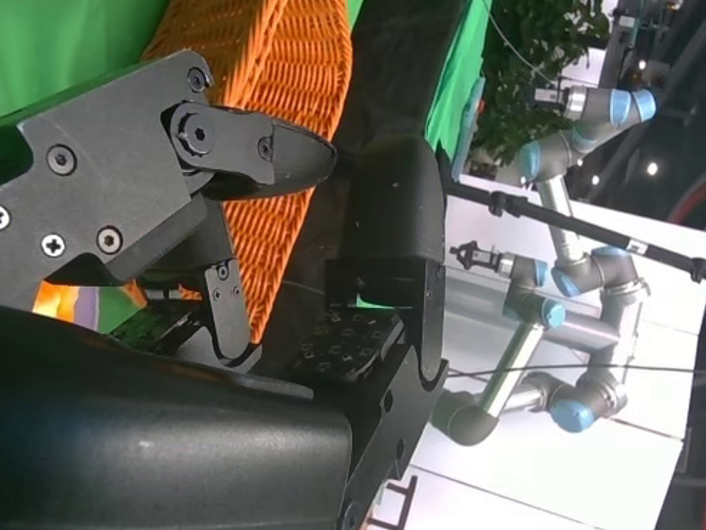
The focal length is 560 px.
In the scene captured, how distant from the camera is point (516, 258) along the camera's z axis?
1.56m

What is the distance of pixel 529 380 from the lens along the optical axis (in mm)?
1698

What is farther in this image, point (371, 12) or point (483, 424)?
point (483, 424)

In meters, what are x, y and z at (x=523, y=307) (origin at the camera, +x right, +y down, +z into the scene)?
(0.467, 0.116, 1.515)

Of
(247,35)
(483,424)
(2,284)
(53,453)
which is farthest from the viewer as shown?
(483,424)

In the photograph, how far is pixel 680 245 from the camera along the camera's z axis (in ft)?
6.41

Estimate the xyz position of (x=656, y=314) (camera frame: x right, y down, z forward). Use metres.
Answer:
(1.034, 0.169, 1.865)

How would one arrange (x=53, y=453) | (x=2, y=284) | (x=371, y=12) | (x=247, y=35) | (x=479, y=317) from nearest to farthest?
(x=53, y=453) < (x=2, y=284) < (x=247, y=35) < (x=371, y=12) < (x=479, y=317)

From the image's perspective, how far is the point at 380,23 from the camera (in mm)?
1068

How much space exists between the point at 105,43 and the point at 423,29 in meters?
0.85

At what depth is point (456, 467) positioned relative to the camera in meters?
1.89

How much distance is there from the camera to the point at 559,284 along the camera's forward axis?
5.734 feet

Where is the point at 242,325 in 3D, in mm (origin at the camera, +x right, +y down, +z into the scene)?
(-33, 18, 168)

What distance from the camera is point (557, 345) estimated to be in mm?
1746

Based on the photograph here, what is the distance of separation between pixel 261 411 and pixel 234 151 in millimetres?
68

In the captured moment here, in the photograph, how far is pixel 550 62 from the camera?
4216 mm

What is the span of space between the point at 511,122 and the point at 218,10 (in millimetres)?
4151

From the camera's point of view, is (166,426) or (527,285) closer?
(166,426)

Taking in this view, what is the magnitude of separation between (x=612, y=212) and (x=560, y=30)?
2637 mm

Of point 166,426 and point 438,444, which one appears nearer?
point 166,426

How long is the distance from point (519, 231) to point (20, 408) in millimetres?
1928

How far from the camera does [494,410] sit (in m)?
1.45

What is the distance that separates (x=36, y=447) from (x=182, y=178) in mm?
67
